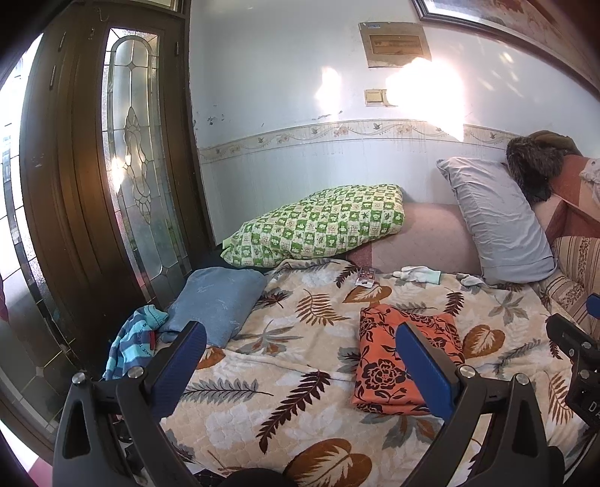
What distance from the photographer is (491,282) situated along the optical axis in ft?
1.84

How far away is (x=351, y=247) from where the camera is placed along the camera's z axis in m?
0.79

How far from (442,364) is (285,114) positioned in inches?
47.54

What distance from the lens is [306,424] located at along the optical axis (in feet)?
1.08

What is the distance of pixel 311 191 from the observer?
1128 millimetres

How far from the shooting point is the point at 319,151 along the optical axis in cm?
102.8

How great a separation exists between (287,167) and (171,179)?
0.62 metres

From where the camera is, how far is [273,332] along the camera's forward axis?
1.876 ft

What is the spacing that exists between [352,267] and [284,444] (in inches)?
25.17

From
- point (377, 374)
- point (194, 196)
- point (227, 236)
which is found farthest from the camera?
point (227, 236)

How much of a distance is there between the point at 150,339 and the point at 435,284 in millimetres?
882

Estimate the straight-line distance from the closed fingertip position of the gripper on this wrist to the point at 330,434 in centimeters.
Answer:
32.5

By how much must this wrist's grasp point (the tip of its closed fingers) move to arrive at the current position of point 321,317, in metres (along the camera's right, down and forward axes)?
(0.061, 0.129, 0.480)

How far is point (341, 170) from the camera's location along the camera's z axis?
103.3 cm

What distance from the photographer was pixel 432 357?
0.262 ft

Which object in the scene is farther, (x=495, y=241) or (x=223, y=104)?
(x=223, y=104)

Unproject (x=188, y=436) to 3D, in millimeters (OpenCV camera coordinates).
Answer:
(-219, 353, 309)

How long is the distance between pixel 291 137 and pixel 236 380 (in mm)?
1064

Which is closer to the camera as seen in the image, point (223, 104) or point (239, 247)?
point (239, 247)

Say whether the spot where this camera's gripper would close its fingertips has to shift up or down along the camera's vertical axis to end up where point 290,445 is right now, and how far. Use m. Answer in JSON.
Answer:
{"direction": "down", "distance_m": 0.282}

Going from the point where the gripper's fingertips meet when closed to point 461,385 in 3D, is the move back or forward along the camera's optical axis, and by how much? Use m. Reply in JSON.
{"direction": "back", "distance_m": 0.071}

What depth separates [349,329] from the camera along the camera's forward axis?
559 mm

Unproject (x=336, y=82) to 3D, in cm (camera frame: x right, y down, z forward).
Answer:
(17.6, -83.0, 85.1)

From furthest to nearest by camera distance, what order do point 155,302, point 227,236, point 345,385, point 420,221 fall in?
point 227,236
point 155,302
point 420,221
point 345,385

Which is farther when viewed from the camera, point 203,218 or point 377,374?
point 203,218

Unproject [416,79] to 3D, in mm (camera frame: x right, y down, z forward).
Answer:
(539, -817, 714)

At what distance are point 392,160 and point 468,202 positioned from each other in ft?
1.35
